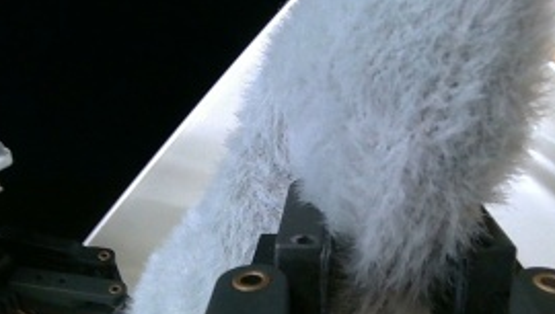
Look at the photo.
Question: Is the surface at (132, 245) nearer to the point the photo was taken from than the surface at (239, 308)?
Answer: Nope

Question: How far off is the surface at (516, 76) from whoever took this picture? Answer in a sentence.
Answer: I'd estimate 6.8 centimeters.

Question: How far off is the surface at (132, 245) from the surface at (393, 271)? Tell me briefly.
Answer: ~23.6 centimeters

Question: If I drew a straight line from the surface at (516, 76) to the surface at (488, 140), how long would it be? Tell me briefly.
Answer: Straight line: 1.1 centimeters.

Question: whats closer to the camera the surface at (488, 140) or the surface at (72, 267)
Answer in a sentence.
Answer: It's the surface at (488, 140).

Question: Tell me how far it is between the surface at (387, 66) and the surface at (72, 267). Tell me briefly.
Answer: About 20.7 centimeters.

